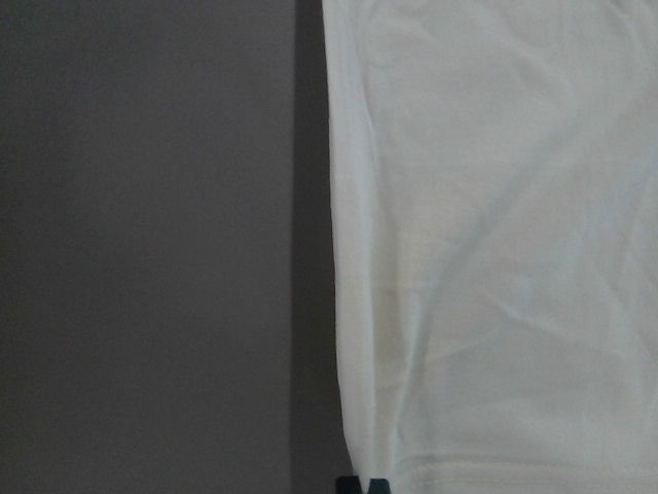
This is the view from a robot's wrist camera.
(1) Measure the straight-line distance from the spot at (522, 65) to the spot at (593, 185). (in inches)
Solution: 2.3 inches.
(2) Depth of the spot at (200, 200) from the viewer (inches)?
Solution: 6.9 inches.
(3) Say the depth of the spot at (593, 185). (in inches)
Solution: 7.9 inches.
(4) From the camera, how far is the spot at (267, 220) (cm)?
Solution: 17.8 centimeters.
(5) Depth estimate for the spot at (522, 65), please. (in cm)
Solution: 19.6 centimeters.
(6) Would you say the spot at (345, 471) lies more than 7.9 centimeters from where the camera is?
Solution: Yep.
